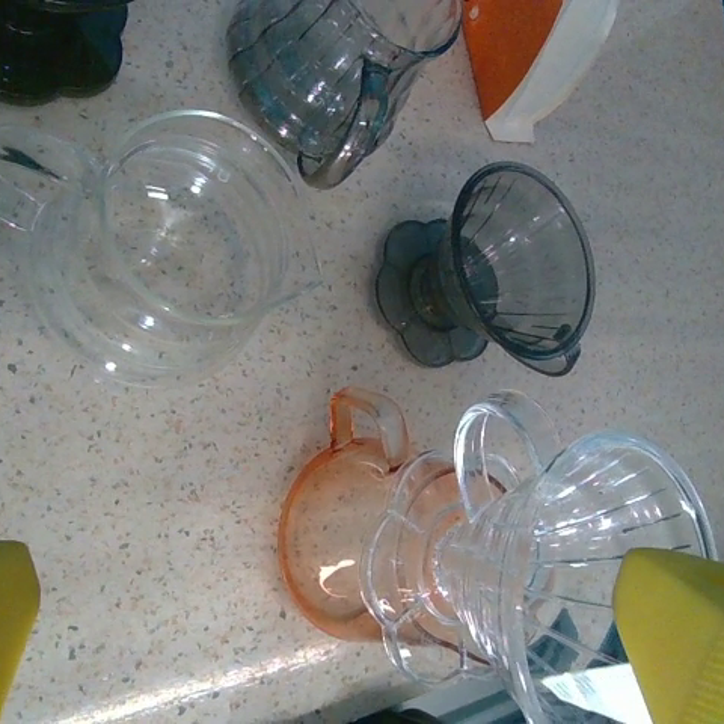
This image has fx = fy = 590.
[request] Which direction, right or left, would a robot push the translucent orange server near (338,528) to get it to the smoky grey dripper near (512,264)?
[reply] Right
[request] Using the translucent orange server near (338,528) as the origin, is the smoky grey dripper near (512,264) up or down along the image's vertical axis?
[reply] Up
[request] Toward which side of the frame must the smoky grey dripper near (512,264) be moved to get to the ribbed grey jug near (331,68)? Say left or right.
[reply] Left
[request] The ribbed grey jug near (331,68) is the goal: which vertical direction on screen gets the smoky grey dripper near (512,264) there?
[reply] Up
